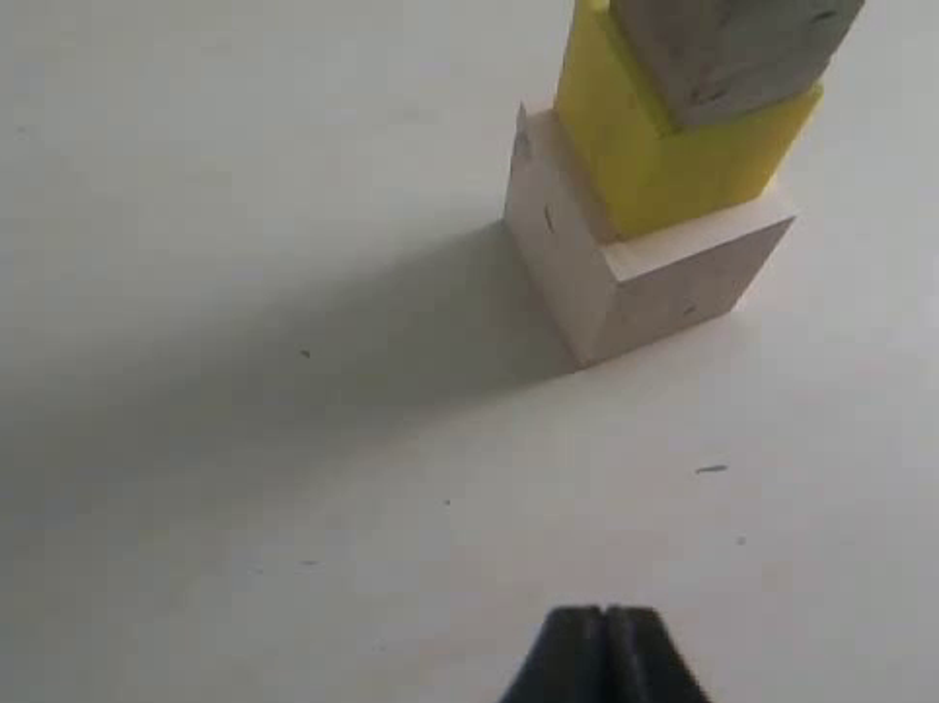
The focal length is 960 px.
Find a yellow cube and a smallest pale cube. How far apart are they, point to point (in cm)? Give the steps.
Yellow cube: pixel (659, 174), depth ≈ 30.8 cm
Smallest pale cube: pixel (616, 293), depth ≈ 34.5 cm
Difference in the image plane ≈ 3.6 cm
Depth difference = 34.5 − 30.8 = 3.7 cm
Straight-line distance = √(difference in the image plane² + depth difference²) = √(3.6² + 3.7²) = 5.2 cm
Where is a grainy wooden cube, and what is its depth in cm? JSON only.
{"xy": [725, 59], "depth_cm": 26.2}
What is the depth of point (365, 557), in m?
0.36
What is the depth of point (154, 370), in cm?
37.7
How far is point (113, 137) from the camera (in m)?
0.41
